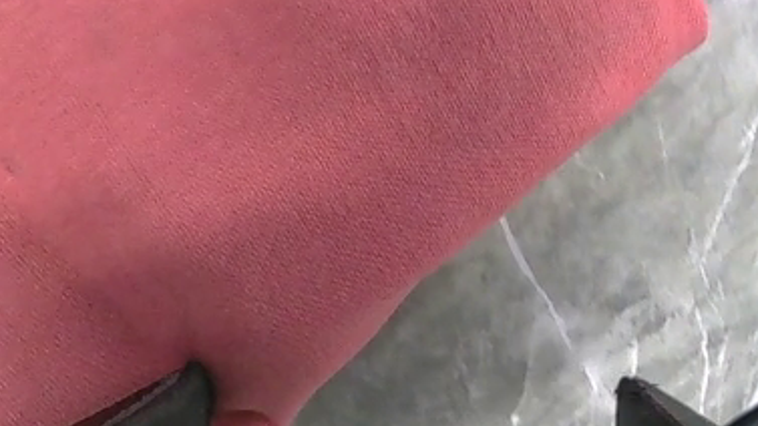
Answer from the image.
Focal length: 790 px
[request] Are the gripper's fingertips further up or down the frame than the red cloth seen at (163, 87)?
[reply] down
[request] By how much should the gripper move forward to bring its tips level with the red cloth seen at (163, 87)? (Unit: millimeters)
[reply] 23
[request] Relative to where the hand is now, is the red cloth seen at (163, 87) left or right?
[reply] left
